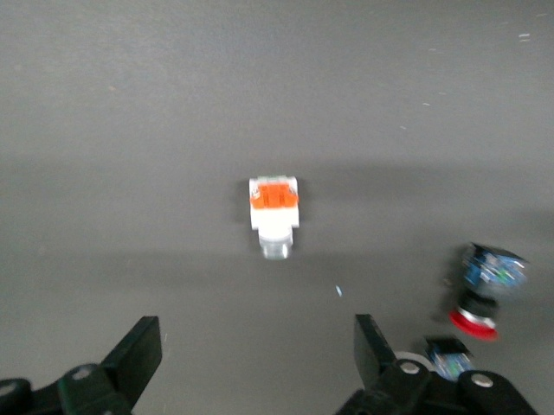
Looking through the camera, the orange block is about 25 cm away.
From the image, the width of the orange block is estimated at 2 cm.
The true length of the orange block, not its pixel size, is 3 cm.
